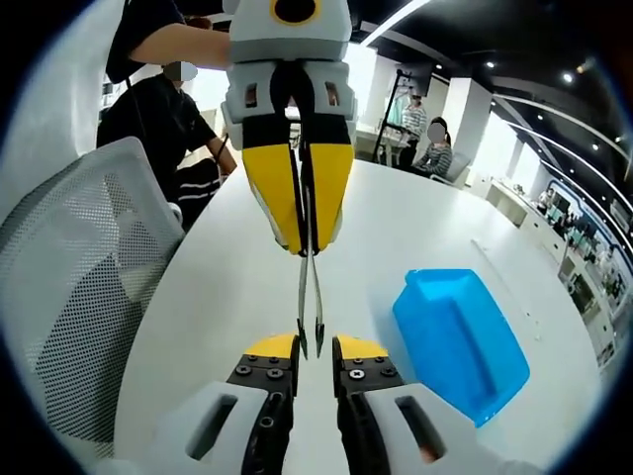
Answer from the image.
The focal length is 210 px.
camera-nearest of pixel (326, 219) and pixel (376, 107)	pixel (326, 219)
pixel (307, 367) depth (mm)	151
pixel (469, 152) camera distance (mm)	3161
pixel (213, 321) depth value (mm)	166
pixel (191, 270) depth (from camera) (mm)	204
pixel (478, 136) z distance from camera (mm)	2911
